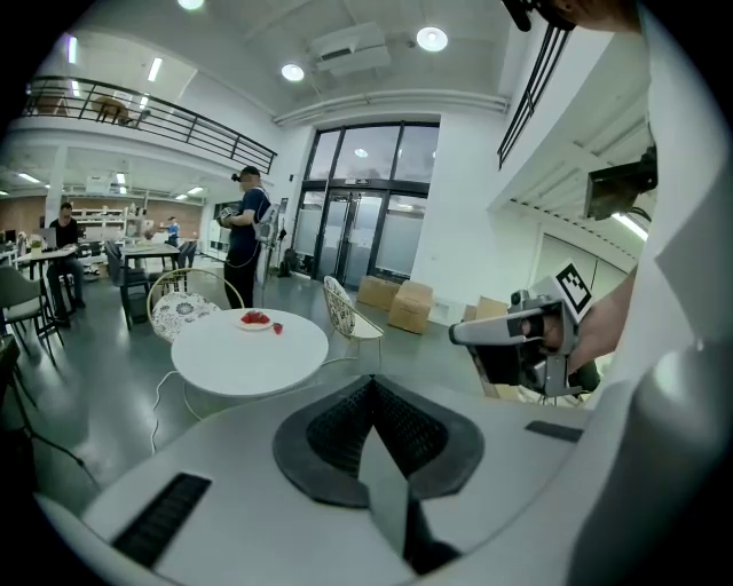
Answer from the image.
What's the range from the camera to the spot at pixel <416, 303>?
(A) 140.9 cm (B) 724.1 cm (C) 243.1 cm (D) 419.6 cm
C

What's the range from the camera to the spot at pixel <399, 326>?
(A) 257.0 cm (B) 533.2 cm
A

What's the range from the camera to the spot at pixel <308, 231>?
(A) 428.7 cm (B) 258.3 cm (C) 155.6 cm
A

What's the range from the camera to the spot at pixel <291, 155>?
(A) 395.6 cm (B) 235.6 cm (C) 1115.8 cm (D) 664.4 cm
A

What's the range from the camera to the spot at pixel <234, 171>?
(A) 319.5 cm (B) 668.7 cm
A

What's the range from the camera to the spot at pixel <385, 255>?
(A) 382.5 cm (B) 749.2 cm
A

